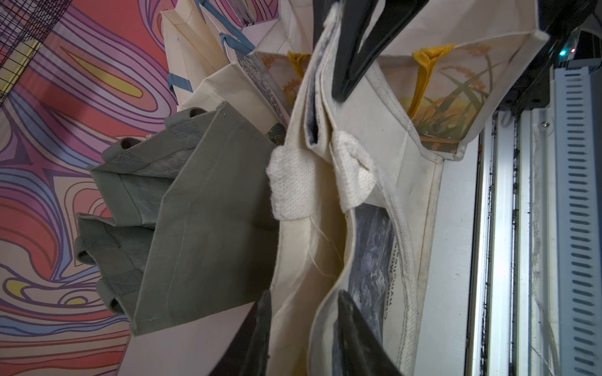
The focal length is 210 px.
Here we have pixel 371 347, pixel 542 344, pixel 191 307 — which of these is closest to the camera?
pixel 371 347

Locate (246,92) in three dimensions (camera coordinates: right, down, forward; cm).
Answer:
(-9.5, -14.7, 35.5)

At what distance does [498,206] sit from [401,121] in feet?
0.861

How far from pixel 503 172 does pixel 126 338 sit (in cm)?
93.7

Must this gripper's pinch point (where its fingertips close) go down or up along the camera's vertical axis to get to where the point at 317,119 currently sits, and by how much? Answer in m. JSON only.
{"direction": "up", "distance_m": 0.081}

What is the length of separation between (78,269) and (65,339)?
0.468 ft

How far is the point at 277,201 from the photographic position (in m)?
0.108

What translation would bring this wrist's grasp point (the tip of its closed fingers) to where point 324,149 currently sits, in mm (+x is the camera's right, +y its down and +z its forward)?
(11, -67, 10)

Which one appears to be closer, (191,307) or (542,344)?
(191,307)

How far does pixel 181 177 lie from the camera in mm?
203

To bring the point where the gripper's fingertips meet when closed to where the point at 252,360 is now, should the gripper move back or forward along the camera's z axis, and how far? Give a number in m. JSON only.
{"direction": "back", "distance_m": 0.030}

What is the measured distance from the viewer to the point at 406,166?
24.3 cm

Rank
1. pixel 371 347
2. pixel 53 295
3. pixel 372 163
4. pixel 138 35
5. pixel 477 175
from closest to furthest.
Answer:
pixel 371 347, pixel 372 163, pixel 477 175, pixel 53 295, pixel 138 35

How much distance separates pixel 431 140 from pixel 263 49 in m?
0.311

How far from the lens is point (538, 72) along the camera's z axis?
0.350 m

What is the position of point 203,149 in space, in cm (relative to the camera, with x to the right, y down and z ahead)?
(-9.7, -3.2, 20.5)

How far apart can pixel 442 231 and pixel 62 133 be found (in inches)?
29.90

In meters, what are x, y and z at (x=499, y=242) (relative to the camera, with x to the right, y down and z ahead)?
(0.305, 0.084, 0.324)

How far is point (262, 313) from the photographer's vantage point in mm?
80

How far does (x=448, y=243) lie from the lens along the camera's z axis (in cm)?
34.8

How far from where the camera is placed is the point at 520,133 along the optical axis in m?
0.353

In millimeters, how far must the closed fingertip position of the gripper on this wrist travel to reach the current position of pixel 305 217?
38

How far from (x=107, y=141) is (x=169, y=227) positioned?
18.76 inches

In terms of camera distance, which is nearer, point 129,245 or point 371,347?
point 371,347

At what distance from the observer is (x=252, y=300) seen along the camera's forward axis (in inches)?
11.18

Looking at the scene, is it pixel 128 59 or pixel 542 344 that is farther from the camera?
pixel 128 59

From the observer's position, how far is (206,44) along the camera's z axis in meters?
0.527
